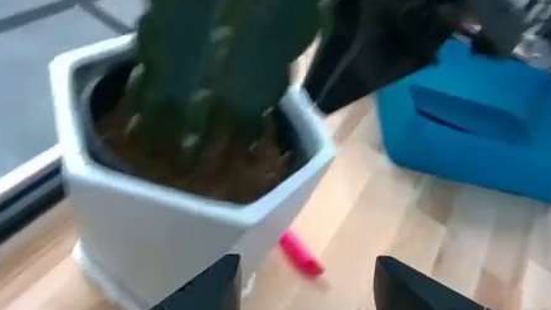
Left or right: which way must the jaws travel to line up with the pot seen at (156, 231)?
Left.
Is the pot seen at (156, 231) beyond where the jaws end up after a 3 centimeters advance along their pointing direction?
Yes.
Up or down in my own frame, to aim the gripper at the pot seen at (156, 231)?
Down.
